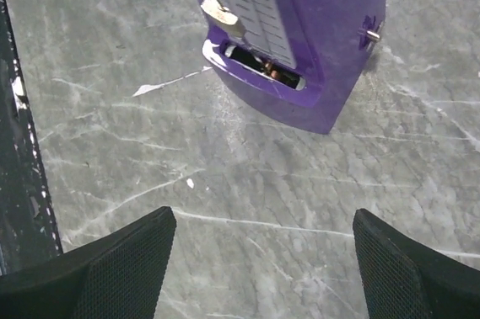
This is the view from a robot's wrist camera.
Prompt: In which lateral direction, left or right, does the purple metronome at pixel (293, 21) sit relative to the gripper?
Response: Right

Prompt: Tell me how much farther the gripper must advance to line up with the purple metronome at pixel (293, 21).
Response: 0.07 metres

